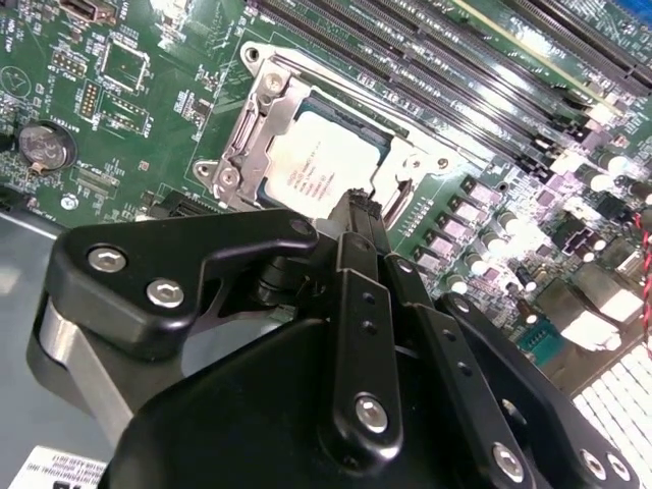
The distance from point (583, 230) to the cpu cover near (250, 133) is 6 in.
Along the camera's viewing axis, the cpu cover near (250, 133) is 7 in out.
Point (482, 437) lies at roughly 3 in from the camera.
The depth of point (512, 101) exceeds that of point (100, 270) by 4 in.
